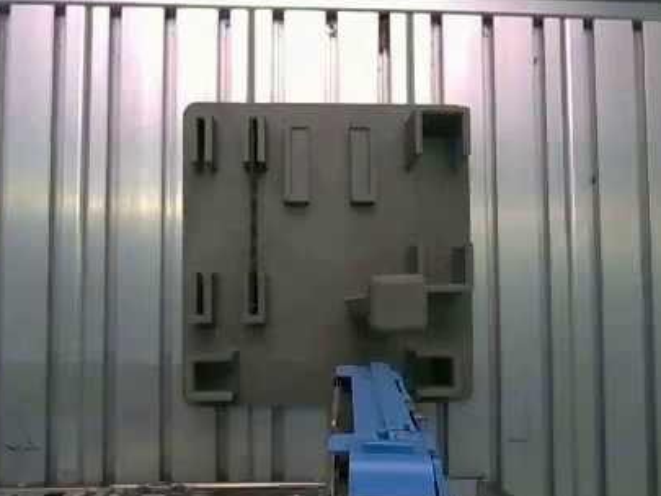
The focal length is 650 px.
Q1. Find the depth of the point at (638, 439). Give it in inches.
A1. Roughly 18.8 inches

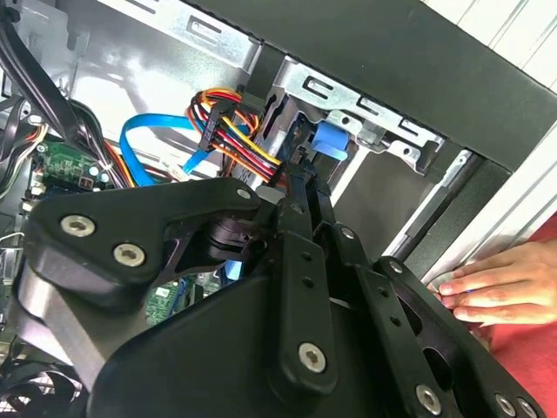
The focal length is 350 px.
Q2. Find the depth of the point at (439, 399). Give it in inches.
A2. Roughly 2.6 inches

